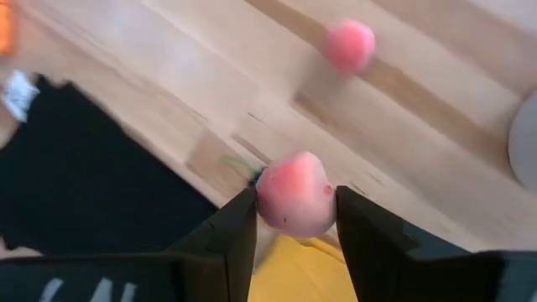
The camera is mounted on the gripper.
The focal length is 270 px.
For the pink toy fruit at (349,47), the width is 3.0 cm.
